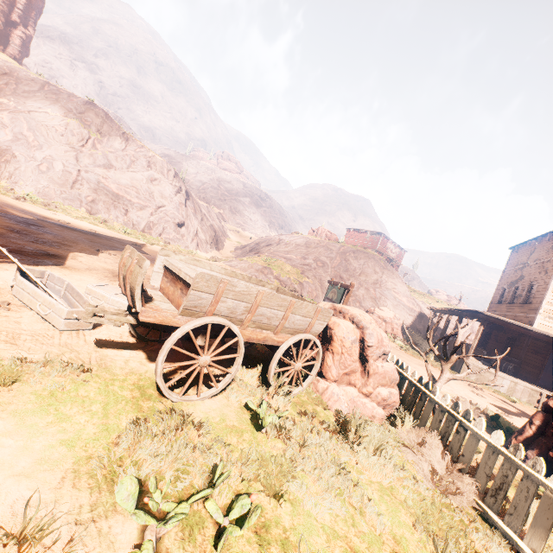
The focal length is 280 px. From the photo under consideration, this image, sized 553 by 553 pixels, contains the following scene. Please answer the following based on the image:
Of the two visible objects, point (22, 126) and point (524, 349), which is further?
point (22, 126)

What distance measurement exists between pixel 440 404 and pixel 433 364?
12.2 meters

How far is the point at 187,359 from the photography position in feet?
15.3

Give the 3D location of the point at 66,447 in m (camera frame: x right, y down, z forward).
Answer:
(-1.72, 1.39, 2.26)

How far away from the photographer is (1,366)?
8.91 feet

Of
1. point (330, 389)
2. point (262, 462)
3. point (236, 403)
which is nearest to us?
point (262, 462)

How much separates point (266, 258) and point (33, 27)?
5549cm

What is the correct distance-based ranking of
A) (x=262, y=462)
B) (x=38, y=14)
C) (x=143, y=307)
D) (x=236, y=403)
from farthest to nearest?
(x=38, y=14) > (x=236, y=403) > (x=143, y=307) > (x=262, y=462)

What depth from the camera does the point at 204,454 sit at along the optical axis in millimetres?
2684

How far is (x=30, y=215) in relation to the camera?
14.2 m

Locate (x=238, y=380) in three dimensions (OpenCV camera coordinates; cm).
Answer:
(-61, 169, 448)

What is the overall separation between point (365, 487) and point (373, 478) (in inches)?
19.8

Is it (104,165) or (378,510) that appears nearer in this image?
(378,510)

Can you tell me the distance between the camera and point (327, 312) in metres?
4.94

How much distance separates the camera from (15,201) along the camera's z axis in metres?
17.4

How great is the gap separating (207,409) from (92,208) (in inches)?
1137

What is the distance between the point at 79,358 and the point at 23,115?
36.9 meters

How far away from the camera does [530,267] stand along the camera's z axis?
20.5 metres

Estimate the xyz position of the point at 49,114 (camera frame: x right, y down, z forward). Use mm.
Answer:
(-24084, -17203, 29359)

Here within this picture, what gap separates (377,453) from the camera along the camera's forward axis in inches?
141

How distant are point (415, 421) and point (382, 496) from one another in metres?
2.21

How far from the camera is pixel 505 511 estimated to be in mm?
3531

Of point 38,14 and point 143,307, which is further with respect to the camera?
point 38,14
